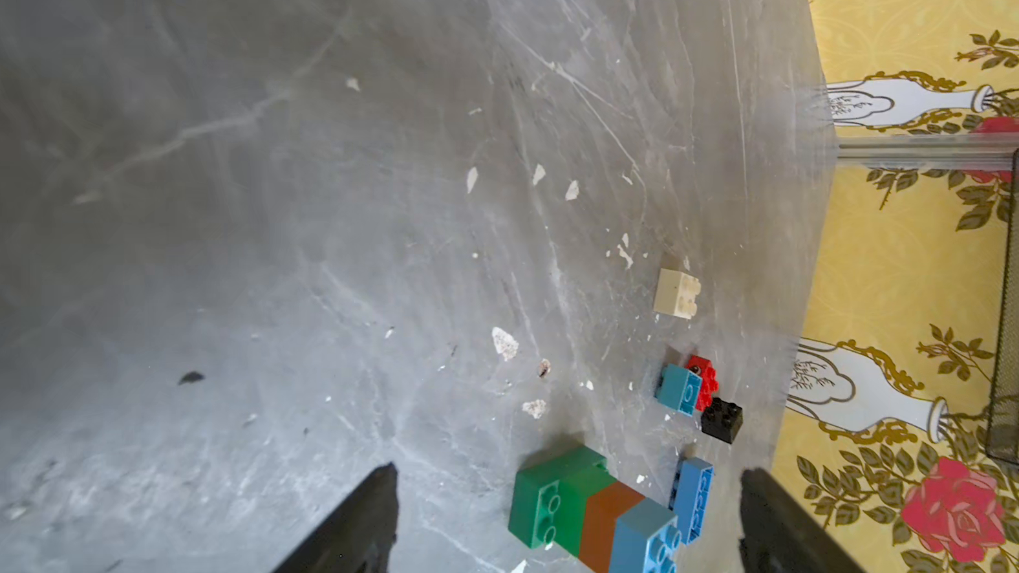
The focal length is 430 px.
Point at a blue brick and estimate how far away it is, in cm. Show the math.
Location: (646, 535)
Edge pixels: (612, 547), (670, 556)
Size in the image = √((670 − 612)² + (556 − 547)²) = 59 px
Physical size ≈ 2.9 cm
Depth = focal length × physical size ÷ size in the image = 430 × 2.9 ÷ 59 = 21.1 cm
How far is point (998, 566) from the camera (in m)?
0.59
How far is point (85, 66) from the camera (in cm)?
10.7
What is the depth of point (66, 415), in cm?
11.2
